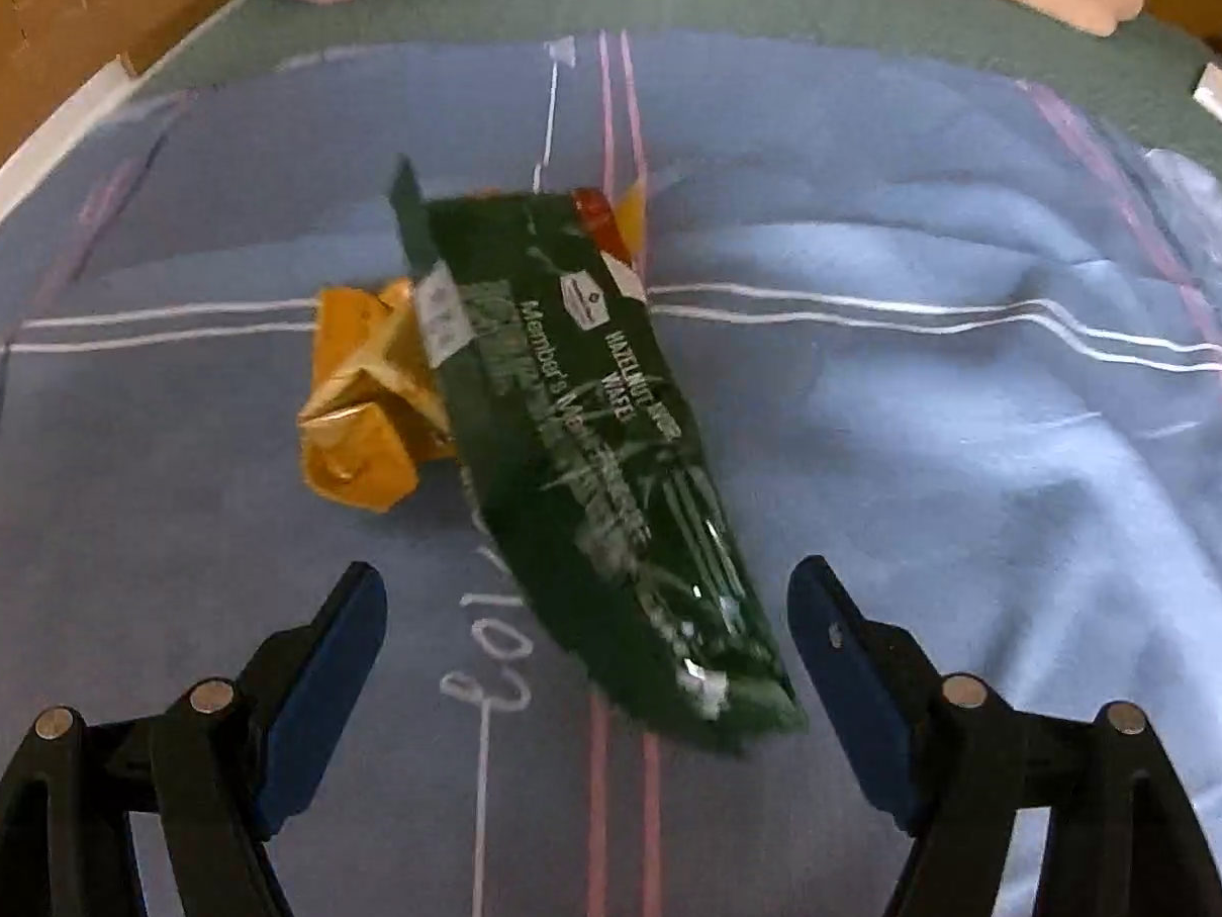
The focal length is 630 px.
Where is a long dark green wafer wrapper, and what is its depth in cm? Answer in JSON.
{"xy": [592, 447], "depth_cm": 11.2}
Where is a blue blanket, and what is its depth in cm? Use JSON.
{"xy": [956, 477], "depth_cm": 18.2}
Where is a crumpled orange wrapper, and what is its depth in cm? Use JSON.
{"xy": [365, 406], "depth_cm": 14.7}
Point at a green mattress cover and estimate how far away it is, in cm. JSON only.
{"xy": [906, 12], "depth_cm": 43.6}
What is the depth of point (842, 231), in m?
0.246
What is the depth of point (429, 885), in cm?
12.5
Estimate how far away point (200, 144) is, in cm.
33.6
